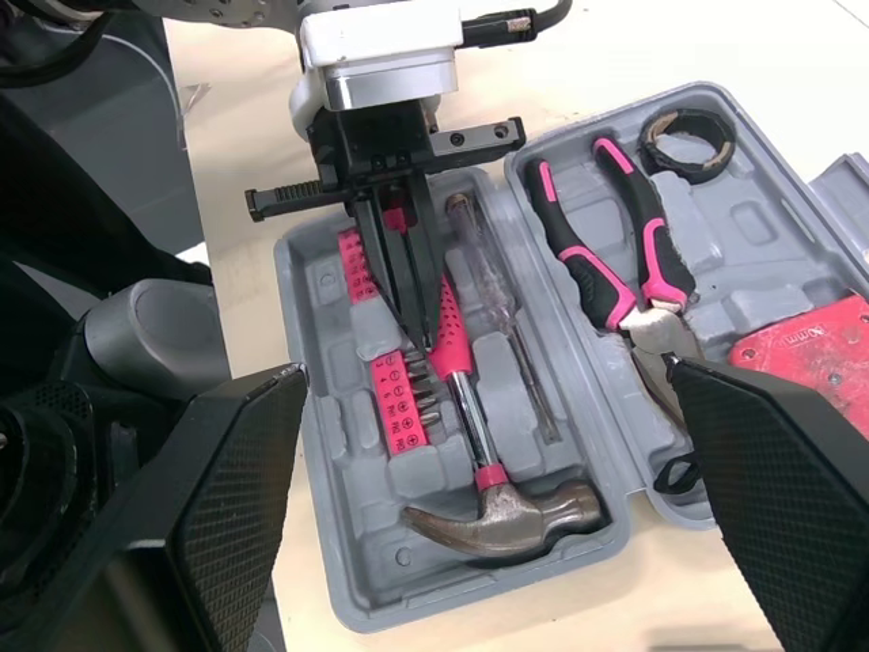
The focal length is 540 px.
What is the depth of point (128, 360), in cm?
36.7
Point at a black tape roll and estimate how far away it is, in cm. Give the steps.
Position in the image: (701, 122)
Edge pixels: (640, 146), (735, 146)
Span in pixels = 735 − 640 = 95 px
Physical span ≈ 4.5 cm
Depth = focal length × physical span / span in pixels = 540 × 4.5 / 95 = 25.6 cm
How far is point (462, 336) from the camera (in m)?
0.24
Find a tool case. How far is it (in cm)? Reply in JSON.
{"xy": [774, 247], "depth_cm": 24.1}
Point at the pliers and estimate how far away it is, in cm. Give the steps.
Position in the image: (653, 325)
Edge pixels: (581, 304), (682, 261)
Span in pixels = √((682 − 581)² + (304 − 261)²) = 110 px
Physical span ≈ 4.9 cm
Depth = focal length × physical span / span in pixels = 540 × 4.9 / 110 = 24.1 cm
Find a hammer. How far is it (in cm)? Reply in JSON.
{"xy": [518, 523], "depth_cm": 20.8}
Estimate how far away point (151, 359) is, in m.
0.37
